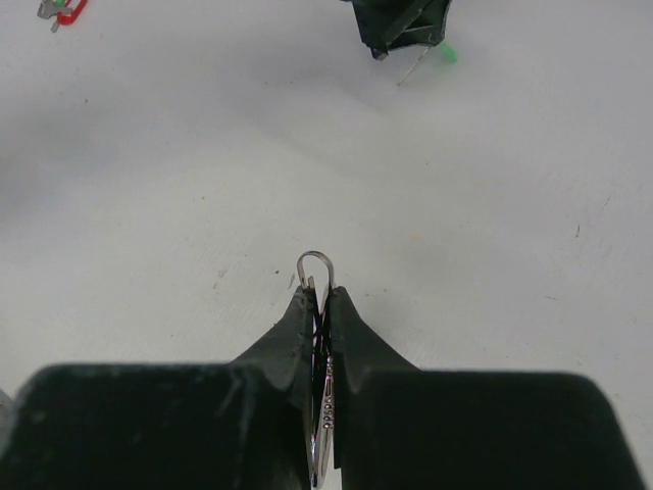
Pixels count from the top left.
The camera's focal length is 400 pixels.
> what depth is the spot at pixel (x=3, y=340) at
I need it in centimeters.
38
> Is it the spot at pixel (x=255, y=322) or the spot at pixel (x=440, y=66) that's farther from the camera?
spot at pixel (x=440, y=66)
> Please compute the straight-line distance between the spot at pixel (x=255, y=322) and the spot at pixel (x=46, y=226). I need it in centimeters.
25
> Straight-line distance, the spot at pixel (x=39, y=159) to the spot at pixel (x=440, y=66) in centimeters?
45
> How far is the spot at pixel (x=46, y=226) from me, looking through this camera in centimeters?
41
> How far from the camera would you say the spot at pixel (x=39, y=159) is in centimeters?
43
